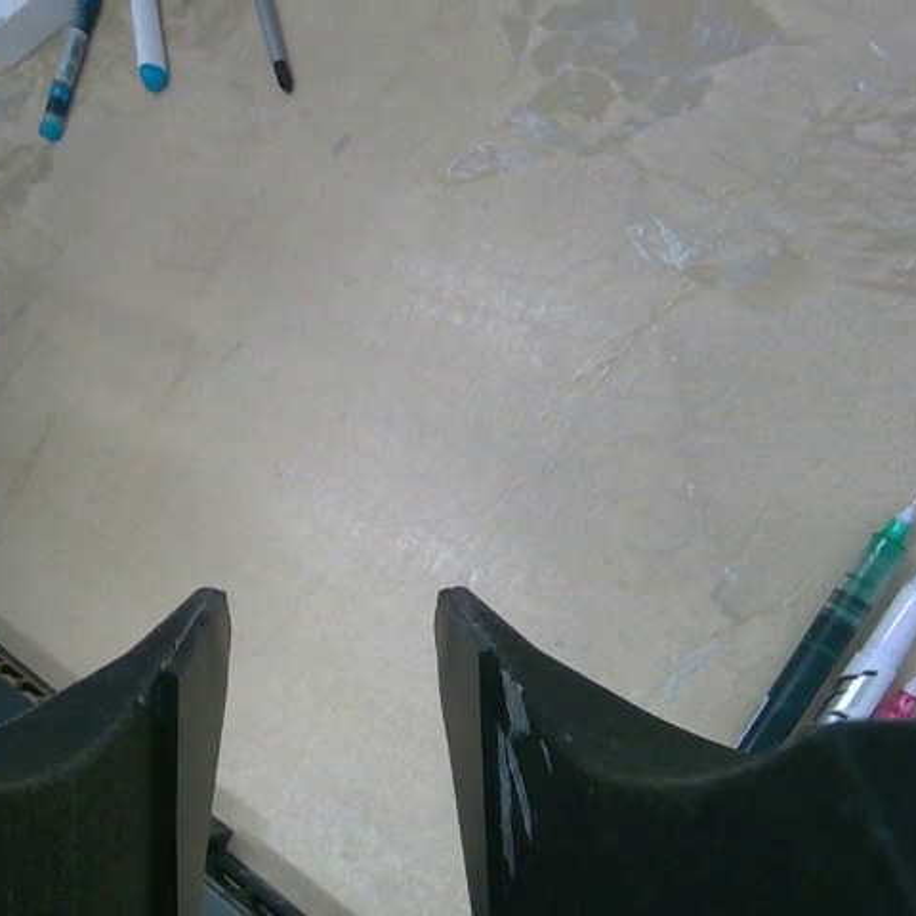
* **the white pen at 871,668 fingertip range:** 0.150 m
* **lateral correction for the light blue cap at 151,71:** left
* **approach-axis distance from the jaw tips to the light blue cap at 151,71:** 0.321 m
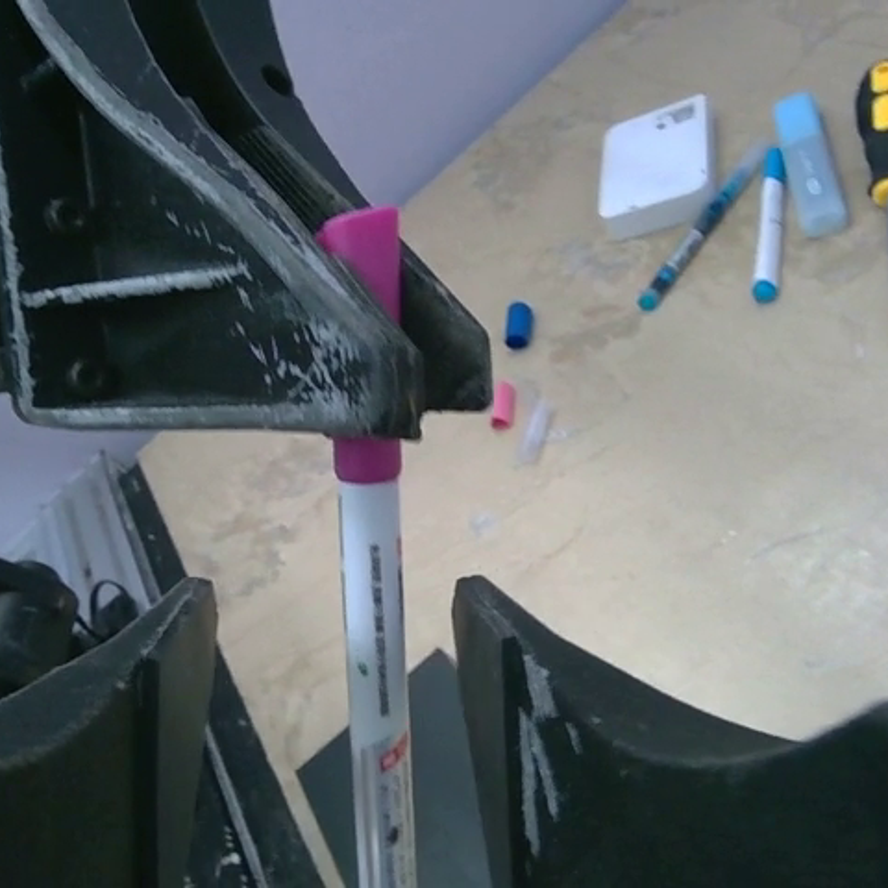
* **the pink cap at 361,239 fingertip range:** 0.065 m
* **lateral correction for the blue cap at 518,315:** right
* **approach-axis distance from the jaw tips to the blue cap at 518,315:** 0.352 m
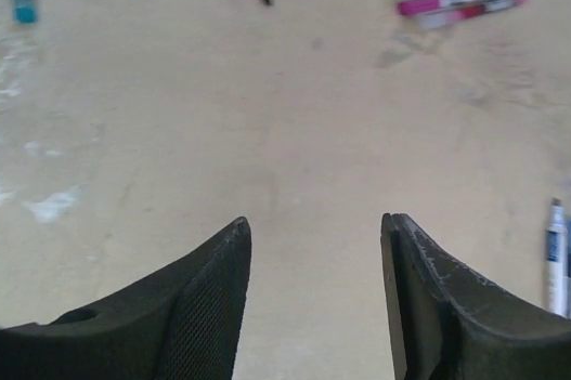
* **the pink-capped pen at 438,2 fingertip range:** 0.290 m
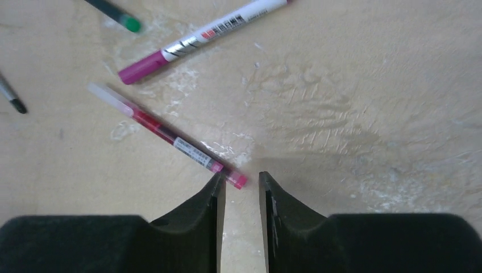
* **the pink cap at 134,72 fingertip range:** 0.116 m
